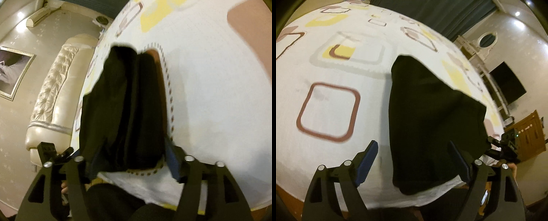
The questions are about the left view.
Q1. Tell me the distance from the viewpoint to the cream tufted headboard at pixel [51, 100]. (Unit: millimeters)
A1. 1011 millimeters

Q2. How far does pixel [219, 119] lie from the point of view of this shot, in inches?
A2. 3.3 inches

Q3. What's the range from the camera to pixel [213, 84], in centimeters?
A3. 9.5 centimeters

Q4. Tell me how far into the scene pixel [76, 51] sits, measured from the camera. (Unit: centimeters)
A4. 134.6 centimeters

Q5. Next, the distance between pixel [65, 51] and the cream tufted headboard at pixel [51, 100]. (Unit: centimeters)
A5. 84.7 centimeters

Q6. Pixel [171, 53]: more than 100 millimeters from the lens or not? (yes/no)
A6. yes

